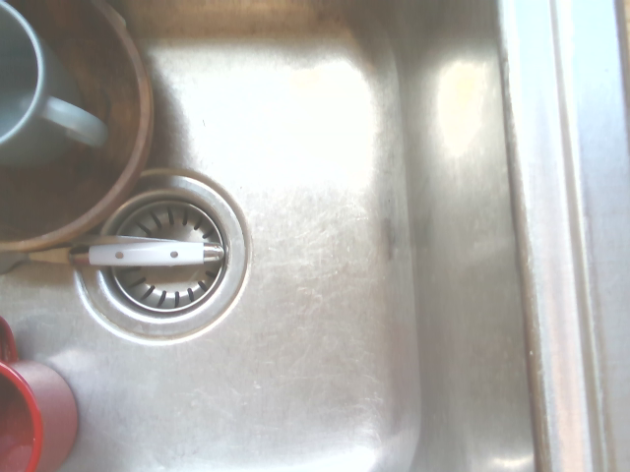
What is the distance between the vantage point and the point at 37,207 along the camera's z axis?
0.382 metres

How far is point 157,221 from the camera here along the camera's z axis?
411mm

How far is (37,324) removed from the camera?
39.4 cm

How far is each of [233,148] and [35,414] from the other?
7.87 inches

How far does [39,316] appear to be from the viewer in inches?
15.54

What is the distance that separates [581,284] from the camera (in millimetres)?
201

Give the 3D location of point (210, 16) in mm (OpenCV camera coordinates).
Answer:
(-71, -144, 402)

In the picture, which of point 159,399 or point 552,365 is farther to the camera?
point 159,399

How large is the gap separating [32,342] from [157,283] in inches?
3.42

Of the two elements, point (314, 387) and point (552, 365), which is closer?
point (552, 365)

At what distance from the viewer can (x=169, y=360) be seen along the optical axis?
39.4cm

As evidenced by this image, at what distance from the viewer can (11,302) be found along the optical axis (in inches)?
15.53

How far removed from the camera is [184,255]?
1.313 feet

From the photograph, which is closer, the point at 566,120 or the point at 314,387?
the point at 566,120

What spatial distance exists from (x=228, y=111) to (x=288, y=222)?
0.086 metres

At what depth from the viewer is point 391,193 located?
15.74 inches

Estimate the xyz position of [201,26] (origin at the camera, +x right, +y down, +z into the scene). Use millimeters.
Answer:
(-77, -138, 404)

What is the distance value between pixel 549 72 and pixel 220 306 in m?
0.258

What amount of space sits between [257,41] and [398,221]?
0.509ft

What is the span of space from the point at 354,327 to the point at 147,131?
0.596 ft

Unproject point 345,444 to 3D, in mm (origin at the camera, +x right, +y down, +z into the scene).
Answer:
(19, 140, 391)
